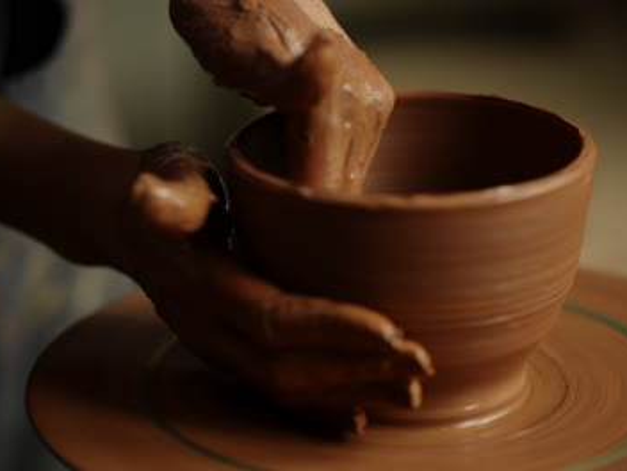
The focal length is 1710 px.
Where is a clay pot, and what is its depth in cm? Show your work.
Position in the image: (435, 236)
Opposite edges: (228, 182), (574, 272)
Size in the image = sqrt((574 - 228)^2 + (272 - 182)^2) = 358 px
Real size: about 18.5 cm
Depth = focal length * real size / size in the image = 1710 * 18.5 / 358 = 88.4 cm
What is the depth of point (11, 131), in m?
1.034
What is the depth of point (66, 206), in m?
0.999
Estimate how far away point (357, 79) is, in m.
0.930
